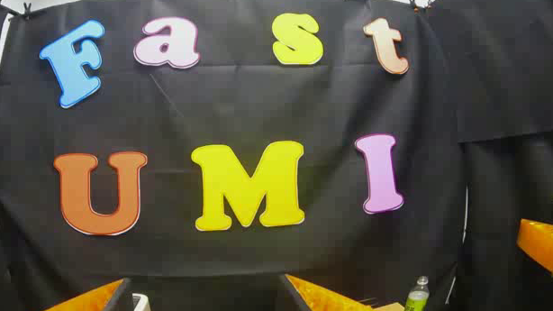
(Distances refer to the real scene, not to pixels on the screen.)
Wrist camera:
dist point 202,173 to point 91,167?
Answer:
35.0 centimetres
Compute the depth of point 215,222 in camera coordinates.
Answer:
83.0 centimetres
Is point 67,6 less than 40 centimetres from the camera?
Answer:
No
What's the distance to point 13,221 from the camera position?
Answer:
62.6 centimetres
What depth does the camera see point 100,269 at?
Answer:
70.4 centimetres
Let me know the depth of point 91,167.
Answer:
74.3 centimetres
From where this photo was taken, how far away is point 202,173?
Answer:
83.5 centimetres
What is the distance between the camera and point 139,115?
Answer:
80.6 centimetres
